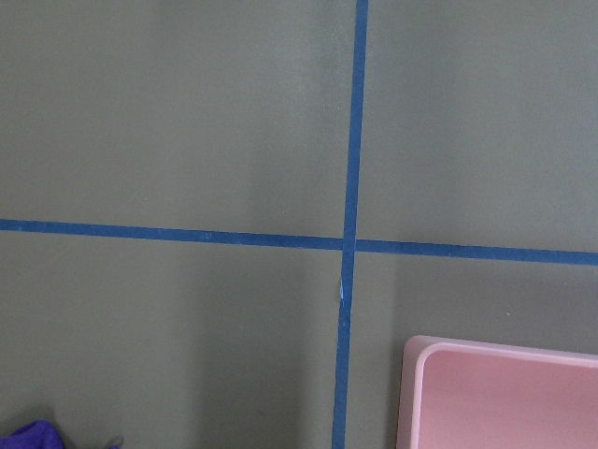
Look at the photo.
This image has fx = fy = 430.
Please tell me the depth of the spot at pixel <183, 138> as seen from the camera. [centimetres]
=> 37.8 cm.
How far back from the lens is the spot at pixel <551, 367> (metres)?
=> 0.328 m.
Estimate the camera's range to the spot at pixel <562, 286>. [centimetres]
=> 34.0 cm.
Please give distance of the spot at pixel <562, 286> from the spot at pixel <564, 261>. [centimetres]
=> 2.0 cm.
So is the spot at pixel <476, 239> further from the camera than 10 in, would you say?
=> Yes.
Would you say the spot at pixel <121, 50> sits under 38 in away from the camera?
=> Yes.
